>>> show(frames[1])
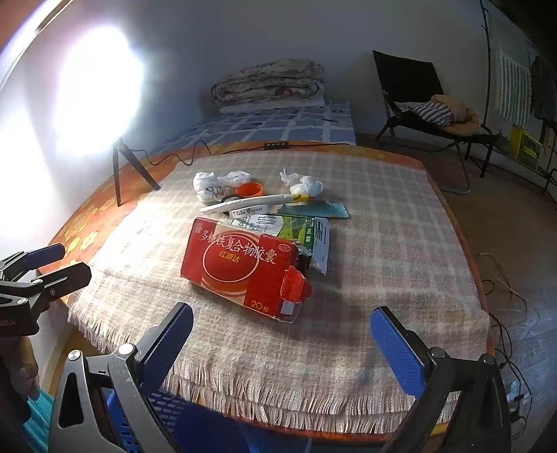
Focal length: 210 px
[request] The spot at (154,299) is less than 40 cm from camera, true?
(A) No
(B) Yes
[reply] (B)
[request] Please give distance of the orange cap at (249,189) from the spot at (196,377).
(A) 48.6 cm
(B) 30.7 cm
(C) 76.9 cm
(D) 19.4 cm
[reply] (B)
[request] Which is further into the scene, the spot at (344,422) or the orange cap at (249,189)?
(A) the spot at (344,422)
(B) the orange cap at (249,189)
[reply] (B)
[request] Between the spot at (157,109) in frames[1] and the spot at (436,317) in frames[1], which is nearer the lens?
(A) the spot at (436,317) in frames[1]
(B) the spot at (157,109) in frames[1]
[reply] (A)
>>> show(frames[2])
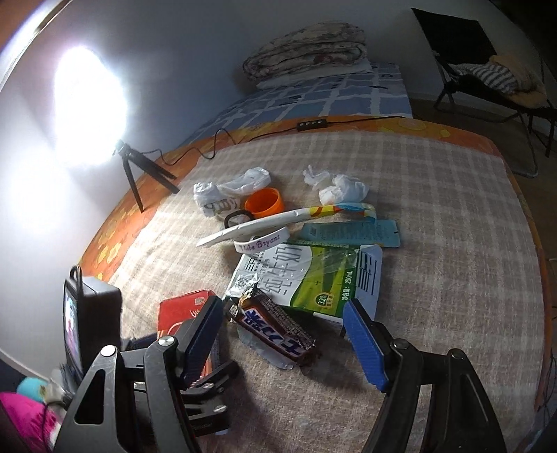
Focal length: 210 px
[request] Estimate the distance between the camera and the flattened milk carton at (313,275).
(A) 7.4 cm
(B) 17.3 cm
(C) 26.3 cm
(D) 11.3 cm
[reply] (B)
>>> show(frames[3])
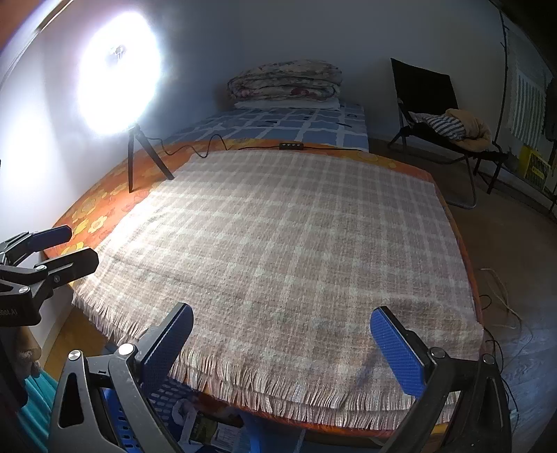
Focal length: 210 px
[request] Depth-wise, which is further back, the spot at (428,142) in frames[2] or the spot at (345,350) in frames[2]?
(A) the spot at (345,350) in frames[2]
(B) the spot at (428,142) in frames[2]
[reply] (B)
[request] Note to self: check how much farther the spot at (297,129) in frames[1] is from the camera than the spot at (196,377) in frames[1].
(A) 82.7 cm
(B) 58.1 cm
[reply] (B)
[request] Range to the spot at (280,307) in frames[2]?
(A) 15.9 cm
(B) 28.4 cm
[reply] (A)
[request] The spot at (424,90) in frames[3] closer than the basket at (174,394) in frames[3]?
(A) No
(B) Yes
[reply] (A)
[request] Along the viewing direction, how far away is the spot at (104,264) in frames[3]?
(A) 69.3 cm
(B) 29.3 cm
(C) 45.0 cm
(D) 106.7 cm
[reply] (B)
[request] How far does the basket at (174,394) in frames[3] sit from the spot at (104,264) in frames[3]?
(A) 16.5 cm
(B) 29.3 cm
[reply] (B)
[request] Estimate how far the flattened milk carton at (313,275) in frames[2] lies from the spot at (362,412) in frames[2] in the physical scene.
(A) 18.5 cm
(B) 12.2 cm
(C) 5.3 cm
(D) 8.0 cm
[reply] (B)
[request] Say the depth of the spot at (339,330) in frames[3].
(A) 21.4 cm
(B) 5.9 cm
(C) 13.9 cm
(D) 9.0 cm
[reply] (A)
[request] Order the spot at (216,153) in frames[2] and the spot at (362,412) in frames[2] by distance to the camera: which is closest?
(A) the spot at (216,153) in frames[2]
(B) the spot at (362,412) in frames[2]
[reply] (B)
